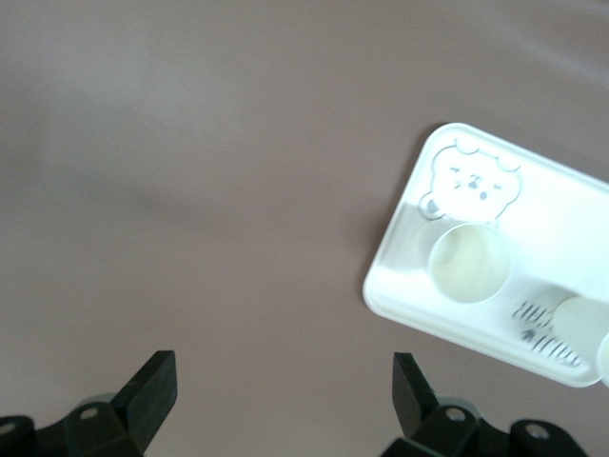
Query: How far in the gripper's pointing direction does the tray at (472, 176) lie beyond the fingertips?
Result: 9.4 inches.
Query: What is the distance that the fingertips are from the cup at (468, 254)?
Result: 12.1 inches.
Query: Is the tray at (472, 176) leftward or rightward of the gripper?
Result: Right.
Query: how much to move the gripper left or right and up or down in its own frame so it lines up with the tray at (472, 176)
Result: 7.3 inches right, then 4.0 inches up.
